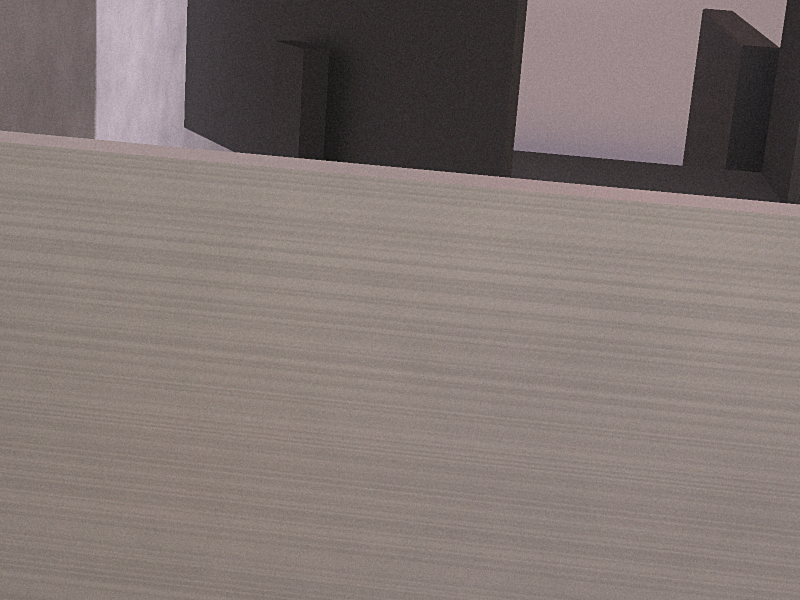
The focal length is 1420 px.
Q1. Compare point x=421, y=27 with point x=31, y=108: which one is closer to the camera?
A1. point x=421, y=27

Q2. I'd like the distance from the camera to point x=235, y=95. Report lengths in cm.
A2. 141 cm

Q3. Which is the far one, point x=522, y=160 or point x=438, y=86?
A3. point x=522, y=160

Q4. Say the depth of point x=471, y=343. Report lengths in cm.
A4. 50 cm

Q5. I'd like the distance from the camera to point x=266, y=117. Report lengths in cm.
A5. 135 cm

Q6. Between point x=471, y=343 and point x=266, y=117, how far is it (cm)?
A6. 88 cm

